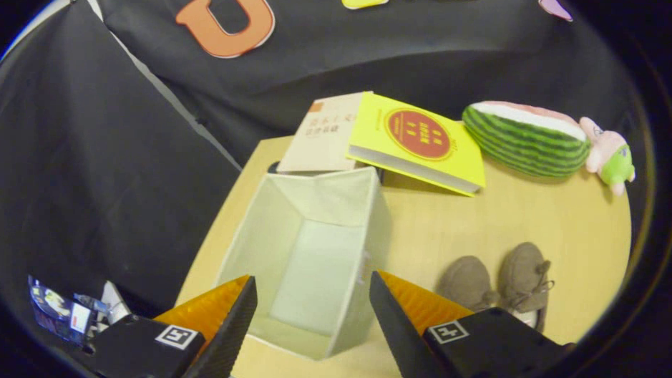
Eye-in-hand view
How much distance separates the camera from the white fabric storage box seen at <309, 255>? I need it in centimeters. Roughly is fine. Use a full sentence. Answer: The white fabric storage box seen at <309, 255> lies at roughly 42 cm from the camera.
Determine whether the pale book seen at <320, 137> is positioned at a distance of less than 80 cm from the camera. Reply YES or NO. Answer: YES
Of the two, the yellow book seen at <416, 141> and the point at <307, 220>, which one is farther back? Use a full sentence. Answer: Between the point at <307, 220> and the yellow book seen at <416, 141>, the one that lies farther from the camera is the point at <307, 220>.
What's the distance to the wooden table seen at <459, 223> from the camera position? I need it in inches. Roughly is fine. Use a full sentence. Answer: The estimated depth of the wooden table seen at <459, 223> from the camera is 15 in.
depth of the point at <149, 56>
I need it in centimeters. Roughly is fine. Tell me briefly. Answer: The point at <149, 56> is at a depth of 52 cm.
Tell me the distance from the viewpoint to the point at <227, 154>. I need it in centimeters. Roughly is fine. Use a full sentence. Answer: The camera sees the point at <227, 154> at a depth of 111 cm.
